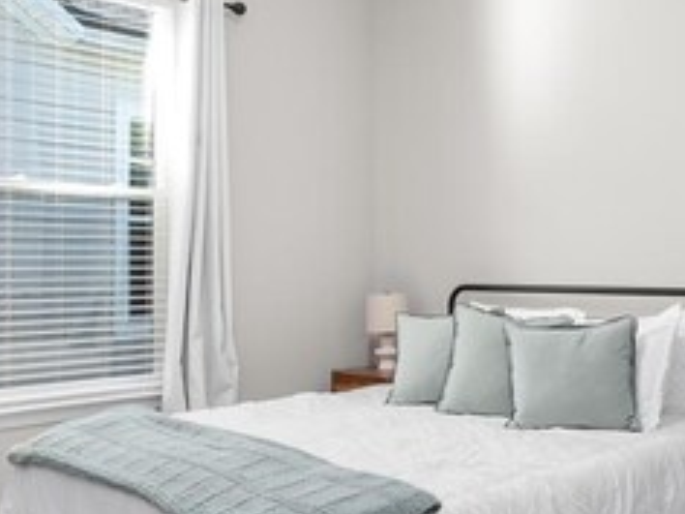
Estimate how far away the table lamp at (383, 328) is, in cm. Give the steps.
Opposite edges: (385, 292), (385, 373)
Actual span: about 41.4 cm
Span in the image = 373 - 292 = 81 px
Focal length: about 890 px
Distance from the camera = focal length * actual span / span in the image = 890 * 41.4 / 81 = 454.9 cm
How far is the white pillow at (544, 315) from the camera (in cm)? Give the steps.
Opposite edges: (504, 316), (588, 317)
Actual span: about 34.4 cm
Span in the image = sqrt((588 - 504)^2 + (317 - 316)^2) = 84 px
Distance from the camera = focal length * actual span / span in the image = 890 * 34.4 / 84 = 364.5 cm
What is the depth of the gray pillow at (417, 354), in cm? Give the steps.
Opposite edges: (427, 315), (417, 405)
Actual span: about 37.5 cm
Span in the image = sqrt((427 - 417)^2 + (405 - 315)^2) = 91 px
Distance from the camera = focal length * actual span / span in the image = 890 * 37.5 / 91 = 366.8 cm
